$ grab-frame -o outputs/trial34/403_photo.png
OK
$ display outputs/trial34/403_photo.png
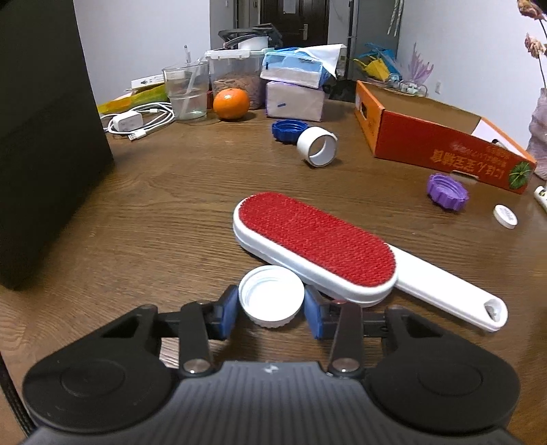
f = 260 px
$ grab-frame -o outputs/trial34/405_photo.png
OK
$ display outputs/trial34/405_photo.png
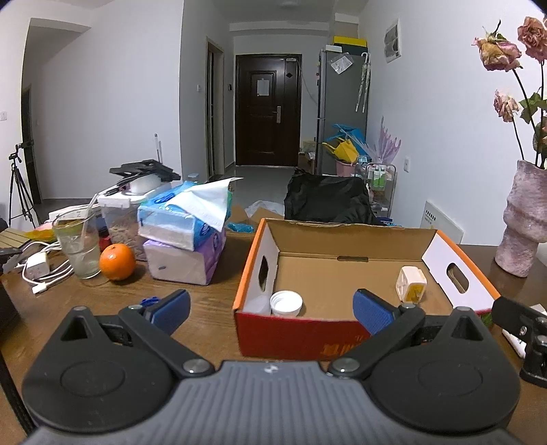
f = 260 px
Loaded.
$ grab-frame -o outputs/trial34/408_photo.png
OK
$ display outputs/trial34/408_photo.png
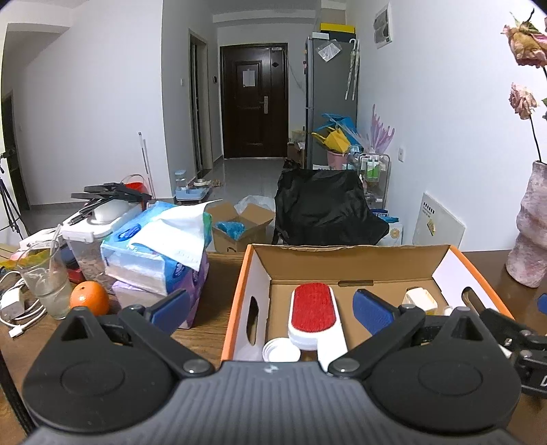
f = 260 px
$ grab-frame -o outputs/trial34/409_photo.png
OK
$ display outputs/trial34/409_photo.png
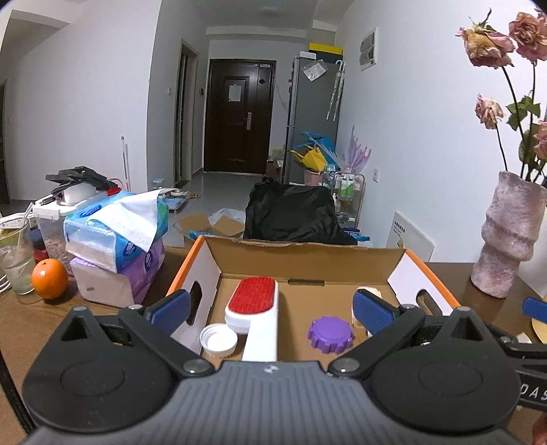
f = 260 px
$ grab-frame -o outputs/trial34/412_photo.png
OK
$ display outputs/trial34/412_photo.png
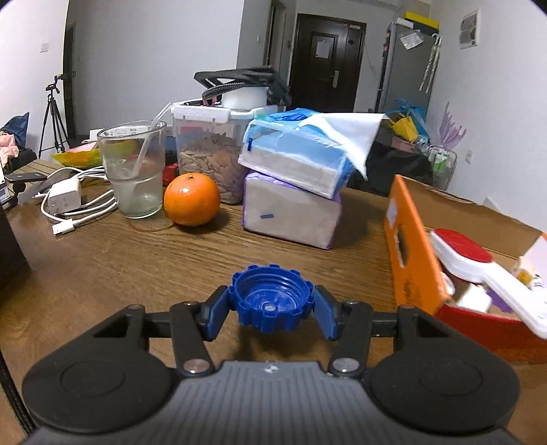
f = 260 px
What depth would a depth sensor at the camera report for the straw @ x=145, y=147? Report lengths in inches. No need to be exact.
Somewhere near 10in.
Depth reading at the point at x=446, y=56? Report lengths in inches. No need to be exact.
About 64in.
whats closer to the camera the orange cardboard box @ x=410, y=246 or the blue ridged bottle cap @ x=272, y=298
The blue ridged bottle cap is closest.
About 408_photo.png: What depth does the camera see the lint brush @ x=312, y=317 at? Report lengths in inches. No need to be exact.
Its depth is about 10in.
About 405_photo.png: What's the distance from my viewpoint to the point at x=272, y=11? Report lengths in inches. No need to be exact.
115in from the camera.
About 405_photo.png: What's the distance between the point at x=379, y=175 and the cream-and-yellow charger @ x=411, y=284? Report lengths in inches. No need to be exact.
That's roughly 62in.
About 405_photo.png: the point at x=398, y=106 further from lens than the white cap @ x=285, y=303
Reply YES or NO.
YES
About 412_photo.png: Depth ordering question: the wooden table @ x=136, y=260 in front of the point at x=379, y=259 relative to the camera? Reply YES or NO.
YES
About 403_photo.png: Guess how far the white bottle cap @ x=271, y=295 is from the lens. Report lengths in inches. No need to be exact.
The white bottle cap @ x=271, y=295 sits about 6in away.
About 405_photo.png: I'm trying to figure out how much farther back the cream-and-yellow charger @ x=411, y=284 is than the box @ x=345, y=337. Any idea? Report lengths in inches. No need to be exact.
by 3in
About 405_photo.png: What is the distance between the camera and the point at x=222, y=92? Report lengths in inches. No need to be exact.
About 141in from the camera.
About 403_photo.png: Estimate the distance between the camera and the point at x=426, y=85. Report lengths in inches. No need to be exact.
Approximately 61in.
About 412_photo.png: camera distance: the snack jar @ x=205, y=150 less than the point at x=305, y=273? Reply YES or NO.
NO
